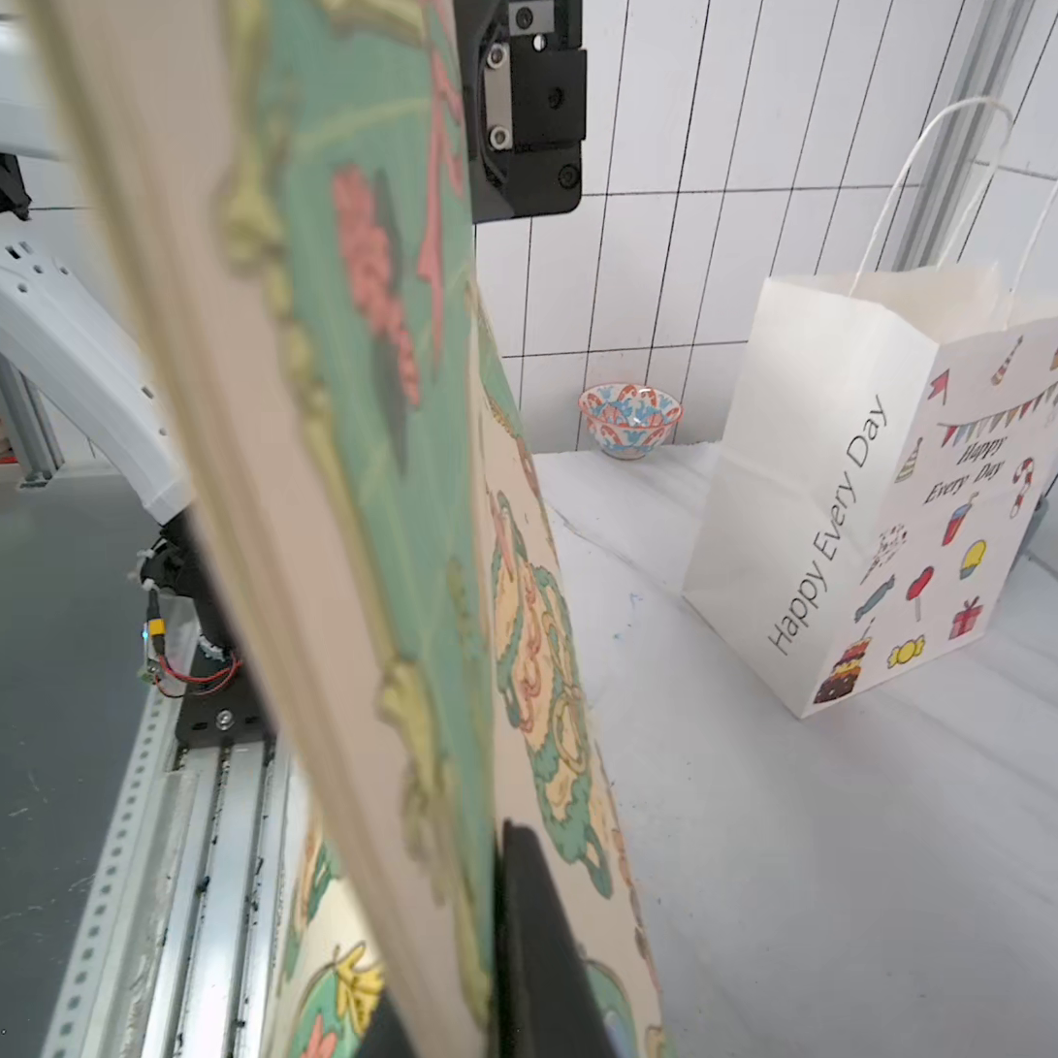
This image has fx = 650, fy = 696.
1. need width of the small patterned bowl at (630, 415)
11 centimeters.
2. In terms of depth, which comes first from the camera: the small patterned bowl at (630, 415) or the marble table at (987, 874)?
The marble table.
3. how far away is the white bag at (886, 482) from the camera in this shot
39 centimeters.
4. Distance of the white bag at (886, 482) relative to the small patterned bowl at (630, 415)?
40 centimeters.
